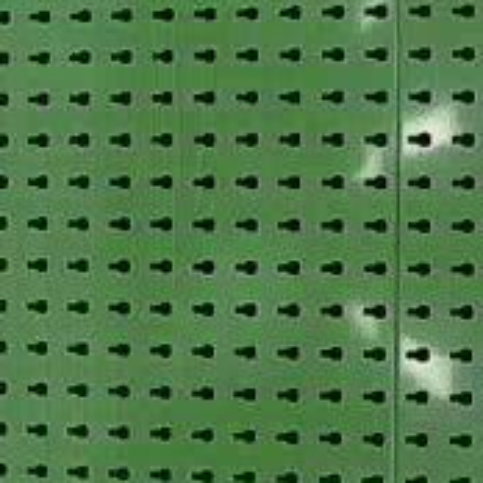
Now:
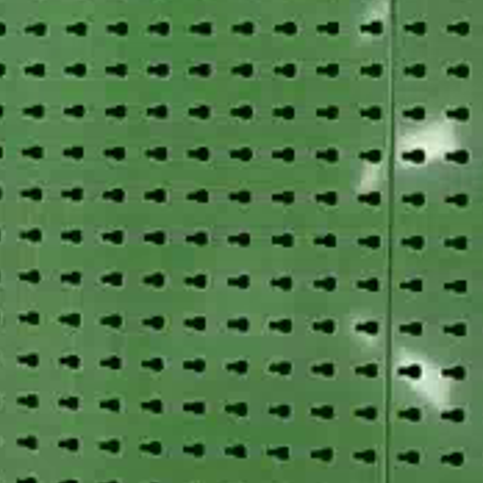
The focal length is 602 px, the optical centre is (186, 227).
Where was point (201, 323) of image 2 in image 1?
[209, 309]
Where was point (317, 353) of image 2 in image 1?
[325, 338]
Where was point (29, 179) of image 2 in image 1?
[35, 167]
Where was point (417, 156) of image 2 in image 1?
[423, 140]
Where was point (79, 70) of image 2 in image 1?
[83, 57]
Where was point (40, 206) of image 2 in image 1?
[46, 194]
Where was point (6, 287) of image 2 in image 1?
[14, 275]
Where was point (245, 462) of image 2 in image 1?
[254, 447]
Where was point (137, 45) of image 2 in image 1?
[142, 32]
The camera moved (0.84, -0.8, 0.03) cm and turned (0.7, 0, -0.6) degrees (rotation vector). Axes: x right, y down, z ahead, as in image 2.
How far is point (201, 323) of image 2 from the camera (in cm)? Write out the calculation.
Match in image 1: (209, 309)
Lens distortion: small
Without the rotation = (209, 309) rotated by (-0.7, 0, 0.6) degrees = (208, 317)
Disparity in x = 208 - 201 = 7 px, too small to triangulate
Depth by eye ≈ 70.6 cm
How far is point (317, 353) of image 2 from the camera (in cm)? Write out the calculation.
Match in image 1: (325, 338)
Lens distortion: small
Without the rotation = (325, 338) rotated by (-0.7, 0, 0.6) degrees = (324, 347)
Disparity in x = 324 - 317 = 7 px, too small to triangulate
Depth by eye ≈ 68.9 cm
